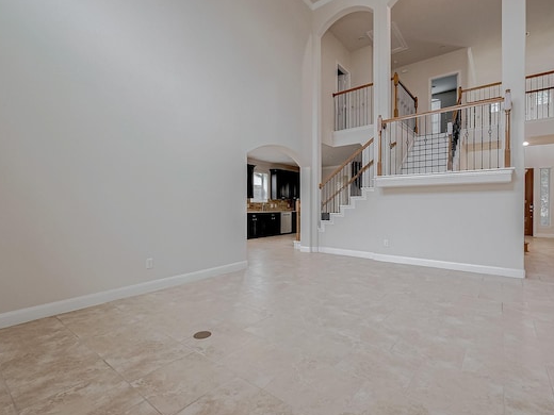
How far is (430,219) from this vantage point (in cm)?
497

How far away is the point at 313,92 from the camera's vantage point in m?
6.65

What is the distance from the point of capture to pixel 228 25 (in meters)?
4.75

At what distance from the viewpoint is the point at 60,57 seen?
3098 millimetres

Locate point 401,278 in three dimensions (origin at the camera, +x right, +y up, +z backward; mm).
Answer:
(1877, -1065, -4229)

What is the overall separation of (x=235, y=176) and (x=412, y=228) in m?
3.34

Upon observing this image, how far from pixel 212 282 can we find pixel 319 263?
2.12 metres

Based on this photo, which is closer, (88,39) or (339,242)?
(88,39)

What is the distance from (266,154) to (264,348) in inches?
264

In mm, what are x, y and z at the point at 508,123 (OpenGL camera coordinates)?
(3544, 1278, -4182)

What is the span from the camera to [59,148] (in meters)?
3.10

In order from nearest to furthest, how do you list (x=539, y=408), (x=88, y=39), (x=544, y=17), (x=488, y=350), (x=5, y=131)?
1. (x=539, y=408)
2. (x=488, y=350)
3. (x=5, y=131)
4. (x=88, y=39)
5. (x=544, y=17)

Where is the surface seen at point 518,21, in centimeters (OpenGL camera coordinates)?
(378, 291, -426)

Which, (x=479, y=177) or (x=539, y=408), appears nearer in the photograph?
(x=539, y=408)

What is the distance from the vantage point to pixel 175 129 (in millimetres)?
4074

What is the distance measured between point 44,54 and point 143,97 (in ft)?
3.26

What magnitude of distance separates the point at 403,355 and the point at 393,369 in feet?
0.74

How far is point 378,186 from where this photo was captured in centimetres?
539

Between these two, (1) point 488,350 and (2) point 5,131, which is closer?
(1) point 488,350

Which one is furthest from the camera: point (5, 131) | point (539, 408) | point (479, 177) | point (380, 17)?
point (380, 17)

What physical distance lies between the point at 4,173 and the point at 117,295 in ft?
5.47

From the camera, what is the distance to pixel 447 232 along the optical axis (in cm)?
481

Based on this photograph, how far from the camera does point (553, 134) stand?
19.7ft
